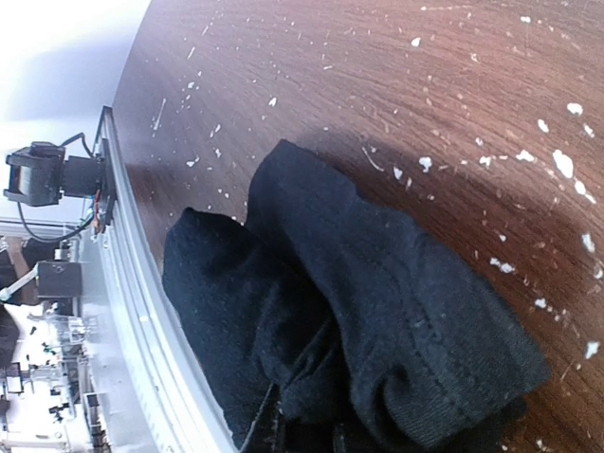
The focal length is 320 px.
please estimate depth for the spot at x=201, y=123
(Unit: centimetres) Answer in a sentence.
In this image, the depth of the spot at x=201, y=123 is roughly 19.5 centimeters.
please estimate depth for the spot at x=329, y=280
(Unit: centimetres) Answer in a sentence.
In this image, the depth of the spot at x=329, y=280 is roughly 9.6 centimeters.
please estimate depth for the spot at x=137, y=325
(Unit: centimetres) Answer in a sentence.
In this image, the depth of the spot at x=137, y=325 is roughly 27.2 centimeters.
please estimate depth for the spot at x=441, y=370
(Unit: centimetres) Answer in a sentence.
In this image, the depth of the spot at x=441, y=370 is roughly 6.8 centimeters.
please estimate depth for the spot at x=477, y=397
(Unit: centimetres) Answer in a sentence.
In this image, the depth of the spot at x=477, y=397 is roughly 6.2 centimeters.
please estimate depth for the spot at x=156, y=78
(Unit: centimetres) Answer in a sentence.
In this image, the depth of the spot at x=156, y=78 is roughly 29.2 centimeters.
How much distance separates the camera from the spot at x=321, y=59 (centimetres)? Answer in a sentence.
Measured from the camera, the spot at x=321, y=59 is 12.1 centimeters away.
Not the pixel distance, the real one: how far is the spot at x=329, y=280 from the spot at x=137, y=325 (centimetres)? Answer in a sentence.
Going straight from the spot at x=329, y=280 to the spot at x=137, y=325 covers 25.4 centimeters.
